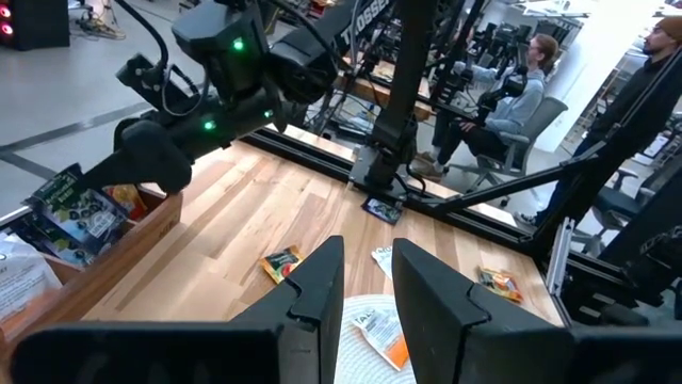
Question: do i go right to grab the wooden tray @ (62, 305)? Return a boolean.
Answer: False

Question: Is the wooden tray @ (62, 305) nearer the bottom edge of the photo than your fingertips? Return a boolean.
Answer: True.

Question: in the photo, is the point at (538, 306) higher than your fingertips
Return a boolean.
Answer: False.

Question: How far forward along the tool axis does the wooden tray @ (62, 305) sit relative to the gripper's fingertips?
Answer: Ignoring sideways offset, the wooden tray @ (62, 305) is ahead of the fingertips along the tool axis by 142 millimetres.

